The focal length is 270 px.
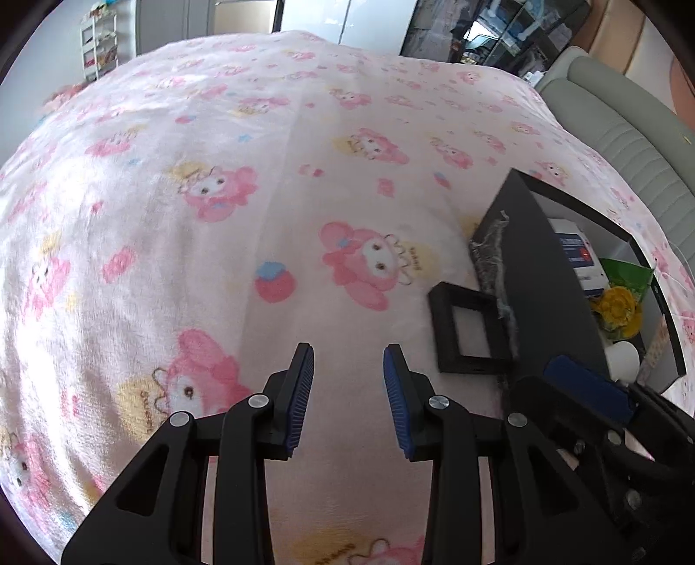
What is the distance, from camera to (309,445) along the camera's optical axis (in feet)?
0.421

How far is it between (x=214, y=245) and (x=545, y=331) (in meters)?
0.251

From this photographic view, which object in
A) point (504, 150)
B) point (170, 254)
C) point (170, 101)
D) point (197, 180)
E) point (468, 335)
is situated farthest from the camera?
point (504, 150)

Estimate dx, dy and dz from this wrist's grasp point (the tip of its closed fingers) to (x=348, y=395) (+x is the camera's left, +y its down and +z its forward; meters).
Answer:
(-0.002, 0.032, 0.018)

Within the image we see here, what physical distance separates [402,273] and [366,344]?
0.070m

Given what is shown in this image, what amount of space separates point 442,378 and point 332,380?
7.7cm

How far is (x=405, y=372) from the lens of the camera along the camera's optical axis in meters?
0.093

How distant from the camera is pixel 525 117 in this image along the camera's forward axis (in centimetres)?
55.6

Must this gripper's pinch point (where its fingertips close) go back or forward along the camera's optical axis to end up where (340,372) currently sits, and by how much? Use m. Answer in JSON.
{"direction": "forward", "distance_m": 0.025}

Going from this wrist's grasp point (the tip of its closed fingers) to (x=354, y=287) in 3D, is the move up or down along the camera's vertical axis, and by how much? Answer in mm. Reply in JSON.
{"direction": "up", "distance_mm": 31}

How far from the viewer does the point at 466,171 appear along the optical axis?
1.137ft

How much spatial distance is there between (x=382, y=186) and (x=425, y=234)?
0.236ft

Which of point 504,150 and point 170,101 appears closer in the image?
point 170,101

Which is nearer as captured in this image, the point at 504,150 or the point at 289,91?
the point at 289,91

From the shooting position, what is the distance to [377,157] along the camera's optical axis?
30.0 centimetres

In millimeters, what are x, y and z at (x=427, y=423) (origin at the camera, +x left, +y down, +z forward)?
(-25, 43, 70)

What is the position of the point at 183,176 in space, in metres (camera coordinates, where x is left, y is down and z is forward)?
(0.161, -0.105, 0.213)

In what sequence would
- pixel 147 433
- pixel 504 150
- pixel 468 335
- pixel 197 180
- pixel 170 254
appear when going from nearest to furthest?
pixel 147 433 → pixel 170 254 → pixel 468 335 → pixel 197 180 → pixel 504 150

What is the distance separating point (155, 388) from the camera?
12.0 cm

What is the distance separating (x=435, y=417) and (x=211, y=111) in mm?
437

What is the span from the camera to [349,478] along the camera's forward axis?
0.397 ft

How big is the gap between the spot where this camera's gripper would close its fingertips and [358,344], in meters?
0.039

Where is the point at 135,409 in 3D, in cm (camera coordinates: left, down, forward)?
(12.7, 7.6, 10.9)

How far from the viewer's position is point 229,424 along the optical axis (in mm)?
64

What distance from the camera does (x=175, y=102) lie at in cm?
31.0

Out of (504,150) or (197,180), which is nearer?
(197,180)

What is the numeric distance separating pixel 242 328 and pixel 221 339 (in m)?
0.015
